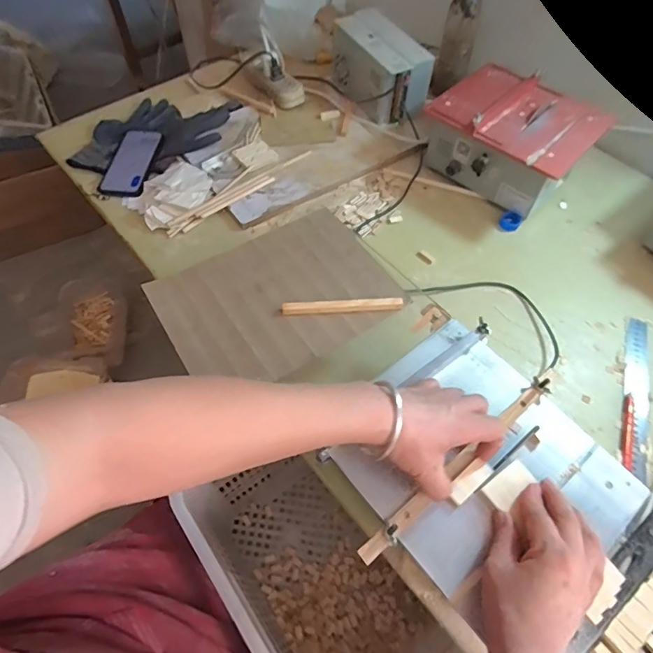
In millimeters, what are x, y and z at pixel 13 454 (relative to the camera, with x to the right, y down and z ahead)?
(-159, 65, 232)

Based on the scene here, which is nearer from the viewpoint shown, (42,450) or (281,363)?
(42,450)

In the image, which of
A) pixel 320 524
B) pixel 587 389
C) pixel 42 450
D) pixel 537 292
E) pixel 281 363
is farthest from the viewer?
pixel 320 524

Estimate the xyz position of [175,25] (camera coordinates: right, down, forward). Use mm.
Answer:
(-511, -1021, 1556)

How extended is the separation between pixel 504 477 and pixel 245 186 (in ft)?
1.964

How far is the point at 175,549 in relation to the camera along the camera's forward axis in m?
0.629

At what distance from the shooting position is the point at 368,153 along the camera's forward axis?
85.1cm

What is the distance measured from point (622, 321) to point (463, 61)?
57.3 centimetres

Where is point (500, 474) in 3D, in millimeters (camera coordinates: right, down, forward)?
(174, 148, 458)

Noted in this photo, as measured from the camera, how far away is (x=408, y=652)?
0.756m

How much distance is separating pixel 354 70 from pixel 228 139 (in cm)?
28.2

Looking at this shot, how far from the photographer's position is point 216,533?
0.871m

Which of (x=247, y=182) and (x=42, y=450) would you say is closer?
(x=42, y=450)

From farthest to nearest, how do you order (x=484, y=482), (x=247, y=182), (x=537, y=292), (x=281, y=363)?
(x=247, y=182) → (x=537, y=292) → (x=281, y=363) → (x=484, y=482)

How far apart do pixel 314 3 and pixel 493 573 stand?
121.6 centimetres

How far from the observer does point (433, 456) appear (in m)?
0.400

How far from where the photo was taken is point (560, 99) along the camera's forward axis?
756 mm

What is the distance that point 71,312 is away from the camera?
140.0 cm

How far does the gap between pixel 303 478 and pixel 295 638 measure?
275 mm

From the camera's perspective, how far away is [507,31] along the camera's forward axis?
872 millimetres

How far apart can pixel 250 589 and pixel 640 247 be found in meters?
0.891

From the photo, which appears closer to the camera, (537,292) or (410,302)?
(410,302)

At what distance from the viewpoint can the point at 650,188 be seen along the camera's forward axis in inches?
31.86
